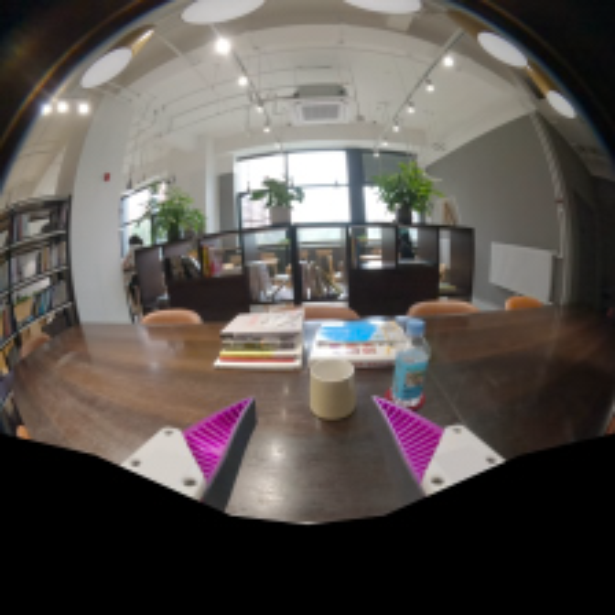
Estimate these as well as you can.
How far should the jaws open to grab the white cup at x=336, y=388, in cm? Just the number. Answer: 7.3
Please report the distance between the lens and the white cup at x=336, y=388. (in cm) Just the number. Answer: 39.2
